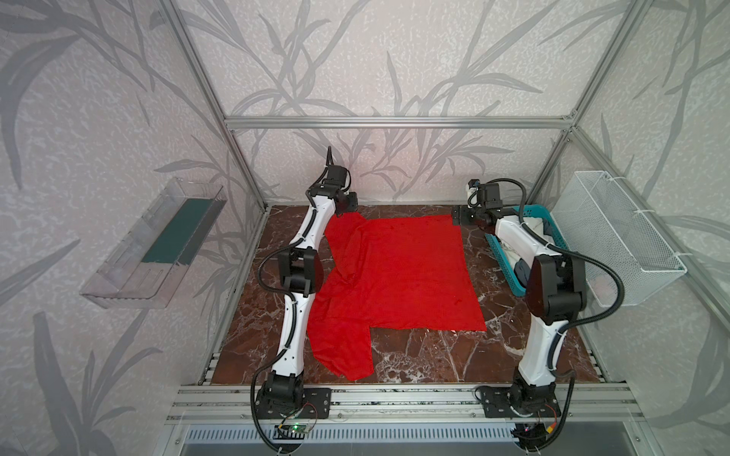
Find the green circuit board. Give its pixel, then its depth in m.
(281, 432), 0.726 m
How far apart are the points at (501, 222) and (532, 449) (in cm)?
56.0
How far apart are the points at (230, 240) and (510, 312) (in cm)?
102.9
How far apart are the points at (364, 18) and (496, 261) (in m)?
0.89
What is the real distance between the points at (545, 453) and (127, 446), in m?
0.97
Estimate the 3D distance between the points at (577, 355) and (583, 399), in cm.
11.8
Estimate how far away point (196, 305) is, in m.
0.86
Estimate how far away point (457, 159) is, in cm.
112.6
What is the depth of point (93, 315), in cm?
55.4
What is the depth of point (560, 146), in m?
1.03
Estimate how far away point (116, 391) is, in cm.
60.2
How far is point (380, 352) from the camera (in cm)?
83.9
